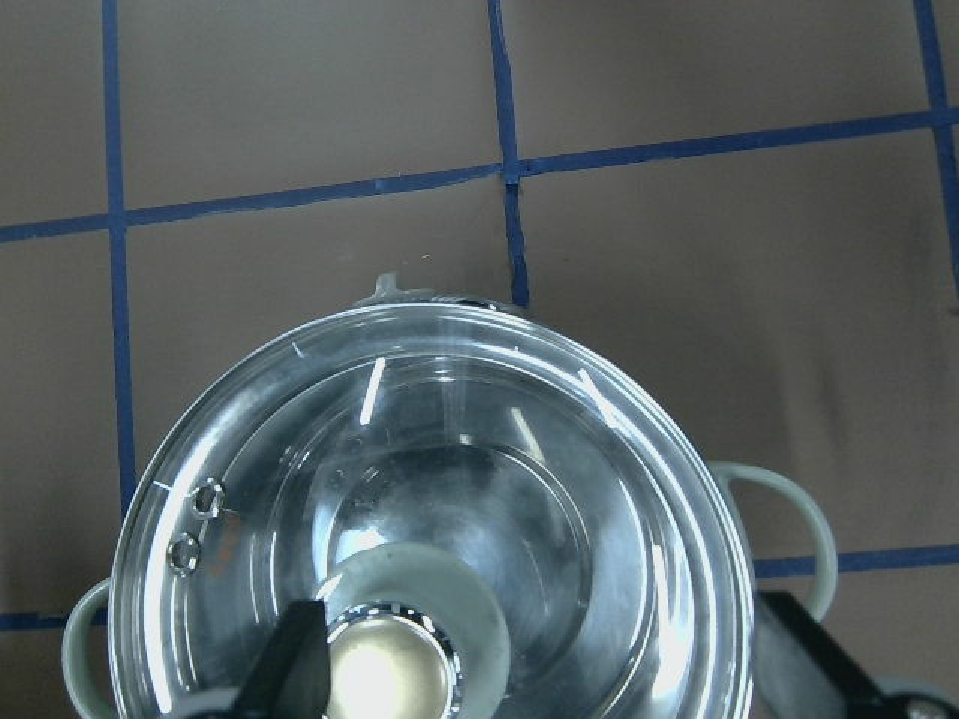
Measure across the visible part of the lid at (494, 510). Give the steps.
Physical size ~ 22.8 cm
Opposite edges: (131, 510), (725, 510)
Size in pixels = 725 - 131 = 594 px
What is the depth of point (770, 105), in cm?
39.6
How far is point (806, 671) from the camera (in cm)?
11.9
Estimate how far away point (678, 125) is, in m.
0.400
